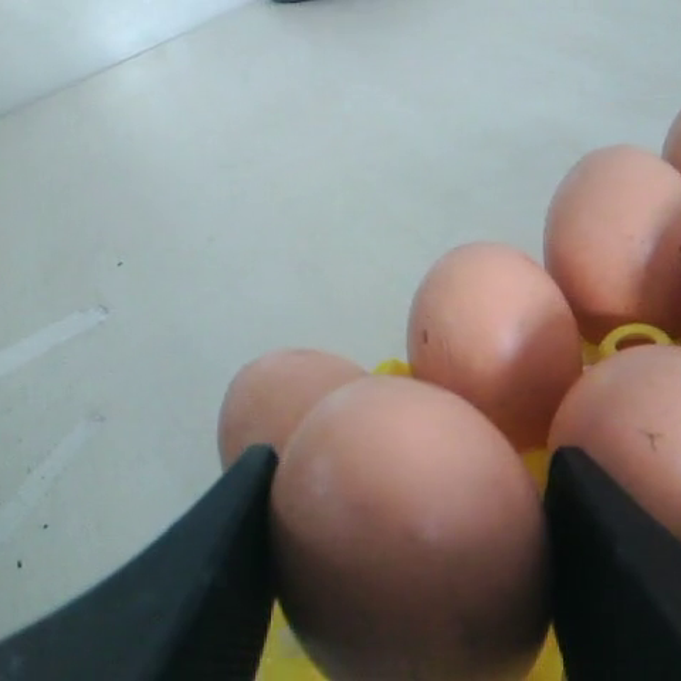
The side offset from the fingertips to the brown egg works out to 0.1 cm left.
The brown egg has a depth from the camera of 8.9 cm.
